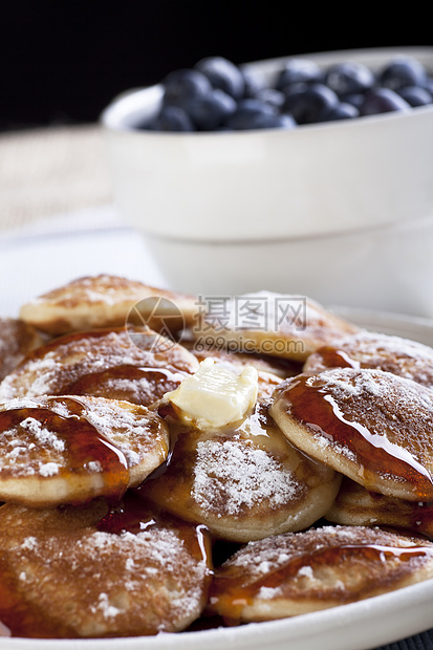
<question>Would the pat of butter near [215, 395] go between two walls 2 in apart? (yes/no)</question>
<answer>Yes</answer>
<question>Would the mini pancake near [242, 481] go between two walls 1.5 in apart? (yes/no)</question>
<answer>No</answer>
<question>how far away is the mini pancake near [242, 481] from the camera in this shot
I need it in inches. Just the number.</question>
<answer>13</answer>
